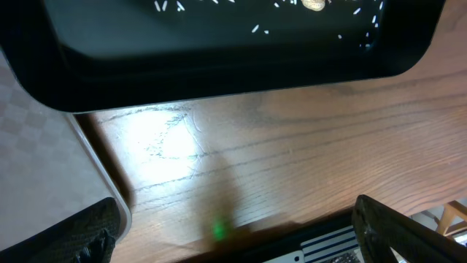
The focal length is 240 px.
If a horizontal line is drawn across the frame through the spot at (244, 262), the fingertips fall above it.
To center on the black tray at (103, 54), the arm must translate left.
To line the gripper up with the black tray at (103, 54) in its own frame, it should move 9.3 cm to the left and 5.1 cm up.
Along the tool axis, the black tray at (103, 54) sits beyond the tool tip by 10.4 cm.
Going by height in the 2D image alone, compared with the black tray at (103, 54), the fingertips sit lower.
